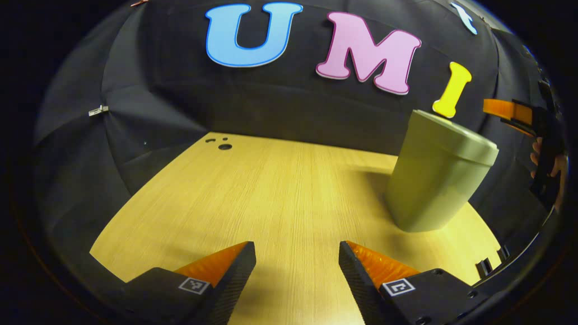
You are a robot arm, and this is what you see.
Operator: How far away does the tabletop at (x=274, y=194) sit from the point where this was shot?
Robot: 46.1 cm.
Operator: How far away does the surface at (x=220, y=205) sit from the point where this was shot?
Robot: 40.2 cm.
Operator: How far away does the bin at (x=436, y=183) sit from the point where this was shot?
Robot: 25.1 cm.
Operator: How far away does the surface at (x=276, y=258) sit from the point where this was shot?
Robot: 28.9 cm.
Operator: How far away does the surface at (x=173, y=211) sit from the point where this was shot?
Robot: 35.2 cm.
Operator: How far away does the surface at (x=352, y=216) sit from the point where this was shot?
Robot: 40.7 cm.
